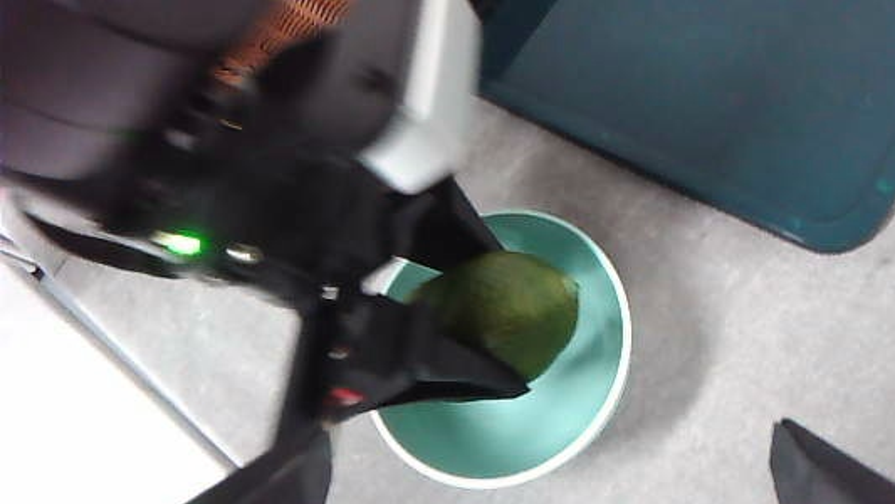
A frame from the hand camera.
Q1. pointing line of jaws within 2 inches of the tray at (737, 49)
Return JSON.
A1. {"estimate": false}

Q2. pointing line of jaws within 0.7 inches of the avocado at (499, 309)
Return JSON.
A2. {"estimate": false}

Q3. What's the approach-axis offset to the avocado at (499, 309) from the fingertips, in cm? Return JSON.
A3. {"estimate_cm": 13.4}

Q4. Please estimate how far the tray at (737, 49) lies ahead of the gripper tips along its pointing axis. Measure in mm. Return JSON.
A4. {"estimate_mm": 303}

